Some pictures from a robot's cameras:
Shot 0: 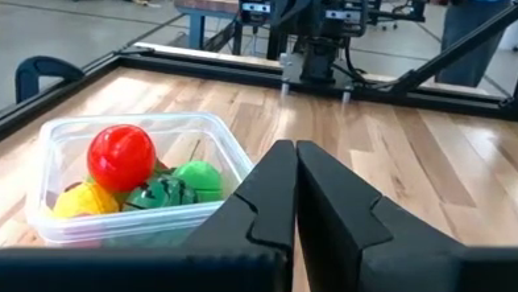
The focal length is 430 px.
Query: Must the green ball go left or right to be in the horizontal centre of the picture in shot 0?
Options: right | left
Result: right
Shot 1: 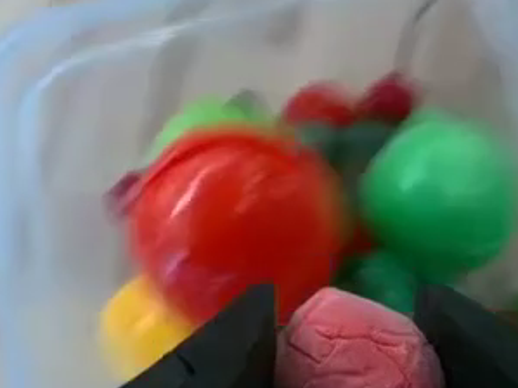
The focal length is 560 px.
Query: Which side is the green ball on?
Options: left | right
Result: right
